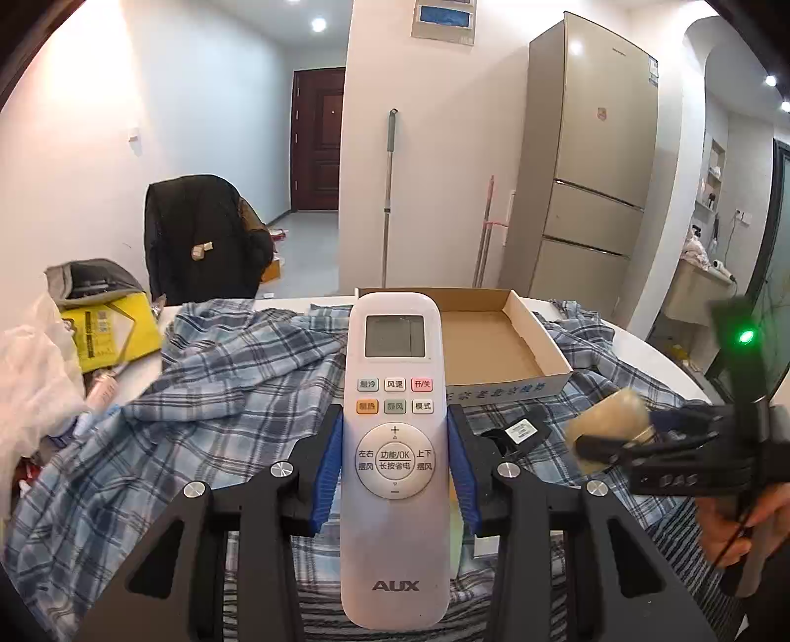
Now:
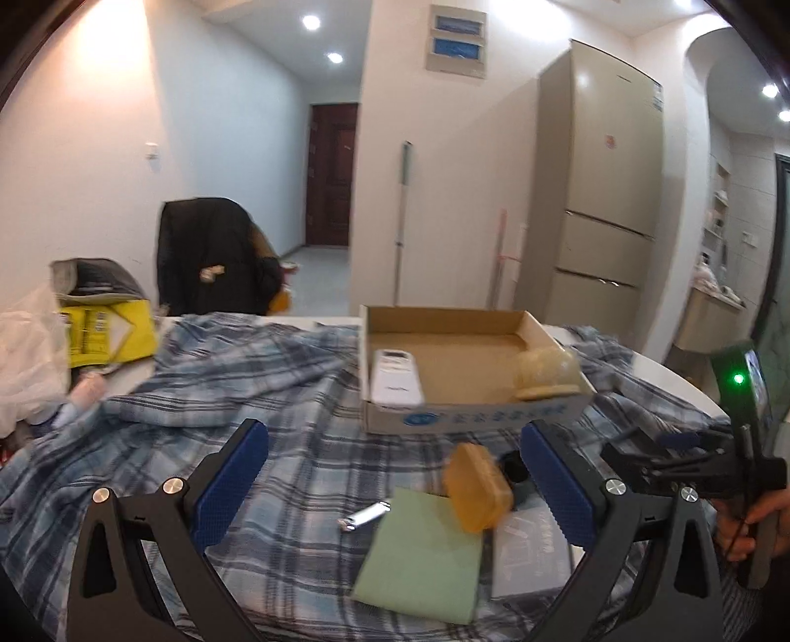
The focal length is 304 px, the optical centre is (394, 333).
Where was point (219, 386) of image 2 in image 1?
[227, 377]
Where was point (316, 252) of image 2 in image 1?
[303, 217]
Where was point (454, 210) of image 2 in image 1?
[442, 176]
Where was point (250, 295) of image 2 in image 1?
[240, 267]
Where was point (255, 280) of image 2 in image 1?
[244, 253]
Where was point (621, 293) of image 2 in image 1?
[610, 261]
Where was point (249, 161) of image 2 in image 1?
[233, 132]
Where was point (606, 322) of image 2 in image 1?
[594, 288]
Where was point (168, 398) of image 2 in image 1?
[183, 395]
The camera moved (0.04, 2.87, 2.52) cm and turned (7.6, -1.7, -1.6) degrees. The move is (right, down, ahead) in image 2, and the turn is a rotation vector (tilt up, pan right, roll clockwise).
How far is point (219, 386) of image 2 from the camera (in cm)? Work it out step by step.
Match in image 1: (227, 377)
Lens distortion: too large to triangulate
Depth ≈ 26.7 cm
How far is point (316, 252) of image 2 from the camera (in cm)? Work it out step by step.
Match in image 1: (303, 217)
Lens distortion: too large to triangulate
Depth ≈ 397.2 cm
